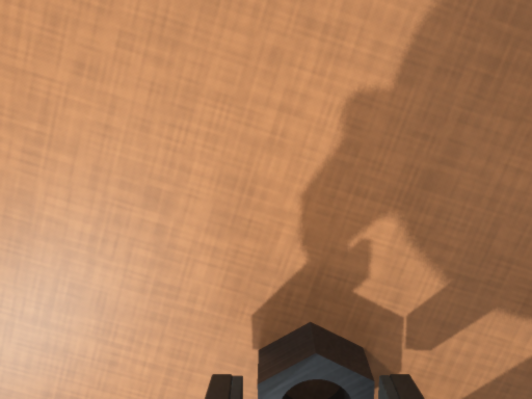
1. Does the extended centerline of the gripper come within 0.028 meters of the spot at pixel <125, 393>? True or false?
false
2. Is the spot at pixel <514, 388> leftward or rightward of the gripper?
right
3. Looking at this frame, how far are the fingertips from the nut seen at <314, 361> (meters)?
about 0.01 meters
